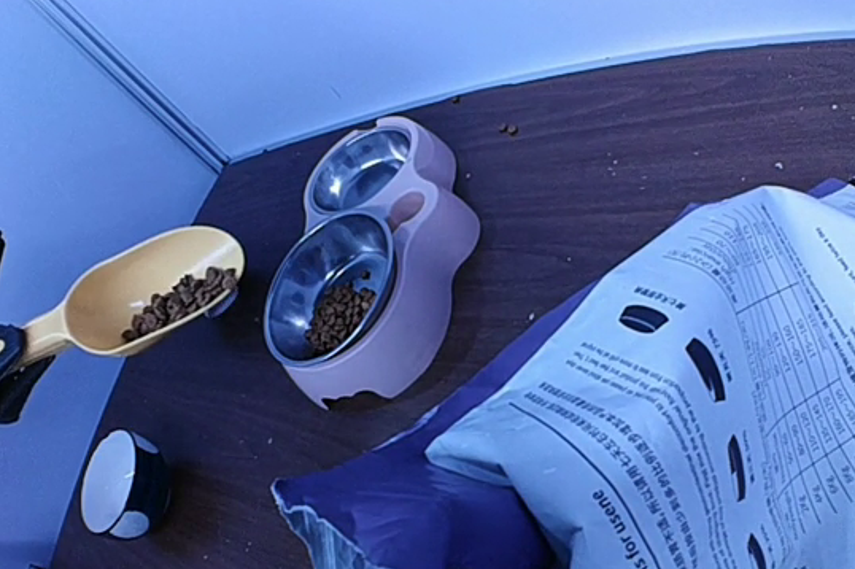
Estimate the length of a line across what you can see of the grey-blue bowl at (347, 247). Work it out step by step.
Physical span ≈ 13.7 cm
Edge pixels: (293, 365), (369, 212)
Apparent span = √((369 - 293)² + (365 - 212)²) = 171 px
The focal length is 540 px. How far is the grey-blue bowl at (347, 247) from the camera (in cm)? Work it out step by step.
Distance = focal length · physical span / apparent span = 540 · 13.7 / 171 = 43.3 cm
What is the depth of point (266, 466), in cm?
44.0
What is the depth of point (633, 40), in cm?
48.1
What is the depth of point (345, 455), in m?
0.405
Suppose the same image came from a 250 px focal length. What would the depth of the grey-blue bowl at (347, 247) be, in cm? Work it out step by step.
Distance = focal length · physical span / apparent span = 250 · 13.7 / 171 = 20.0 cm
